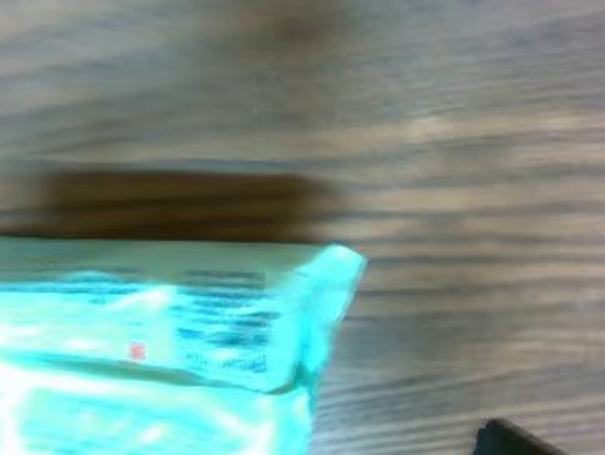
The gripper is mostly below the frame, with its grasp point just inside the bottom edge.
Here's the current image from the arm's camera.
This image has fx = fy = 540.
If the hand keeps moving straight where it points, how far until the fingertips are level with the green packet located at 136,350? 2.3 cm.
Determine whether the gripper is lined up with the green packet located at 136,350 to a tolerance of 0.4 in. No.
